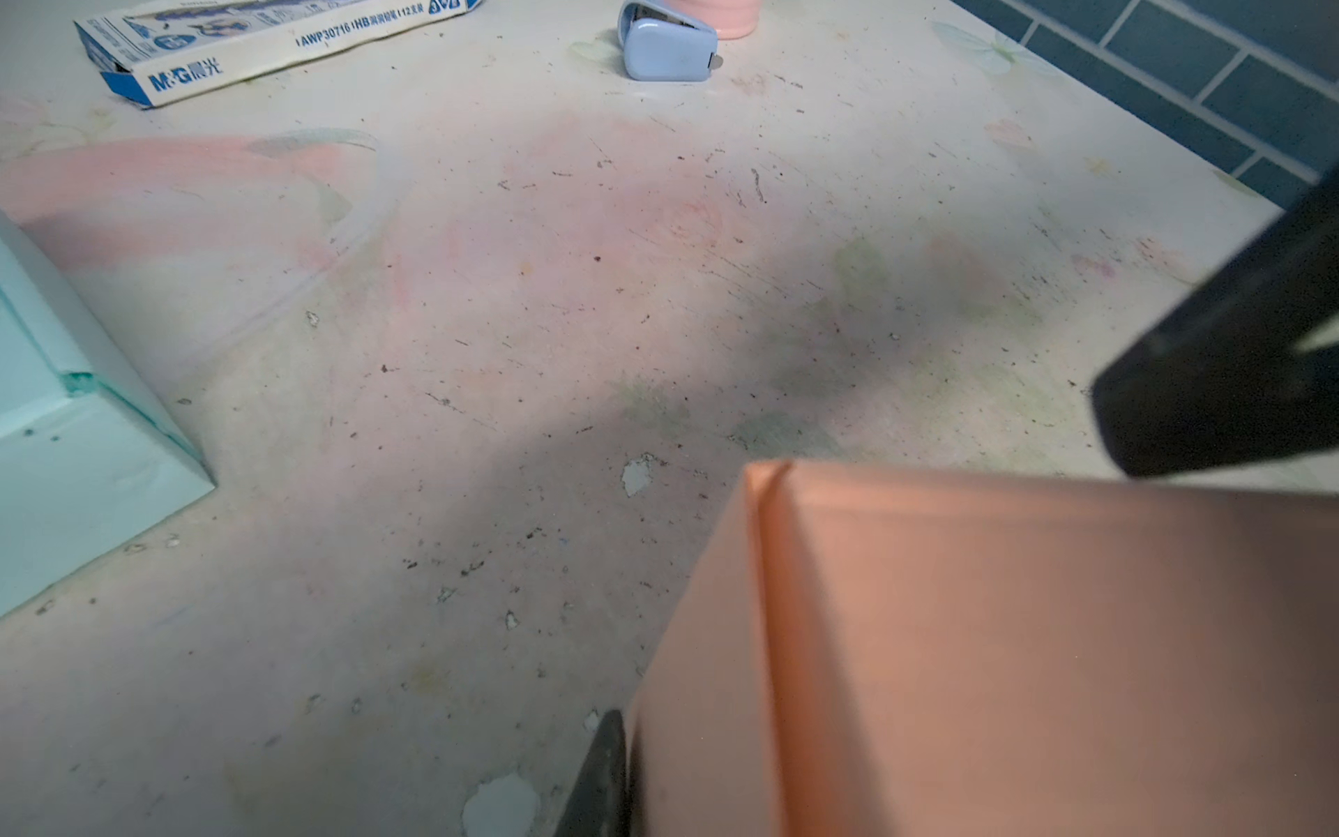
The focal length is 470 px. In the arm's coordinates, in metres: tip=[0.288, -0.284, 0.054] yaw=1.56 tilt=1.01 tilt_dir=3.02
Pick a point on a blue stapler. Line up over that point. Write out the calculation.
Blue stapler: at (667, 42)
Where the gripper would land: (620, 737)
Error right in the picture ≈ 0.017 m
Error up in the picture ≈ 0.343 m
Picture right, in the arm's axes = (cos(yaw), sin(yaw)) = (cos(1.56), sin(1.56)) = (0.011, 1.000)
Picture up, in the arm's axes = (-sin(yaw), cos(yaw)) = (-1.000, 0.011)
Move = error right × picture right + error up × picture up = 0.017 × (0.011, 1.000) + 0.343 × (-1.000, 0.011) = (-0.343, 0.021) m
New position = tip + move = (0.288, -0.284) + (-0.343, 0.021) = (-0.055, -0.263) m
Length of the move = √((-0.343)² + 0.021²) = 0.344 m
Lined up before the move (within 0.02 m)? 0.344 ≥ 0.02, so no
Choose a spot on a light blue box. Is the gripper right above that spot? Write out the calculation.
Light blue box: at (100, 463)
Where the gripper would land: (620, 737)
Error right in the picture ≈ -0.140 m
Error up in the picture ≈ 0.059 m
Picture right, in the arm's axes = (cos(yaw), sin(yaw)) = (cos(1.56), sin(1.56)) = (0.011, 1.000)
Picture up, in the arm's axes = (-sin(yaw), cos(yaw)) = (-1.000, 0.011)
Move = error right × picture right + error up × picture up = -0.140 × (0.011, 1.000) + 0.059 × (-1.000, 0.011) = (-0.061, -0.139) m
New position = tip + move = (0.288, -0.284) + (-0.061, -0.139) = (0.227, -0.423) m
Length of the move = √((-0.061)² + (-0.139)²) = 0.152 m
Lined up (within 0.02 m)? 0.152 ≥ 0.02, so no
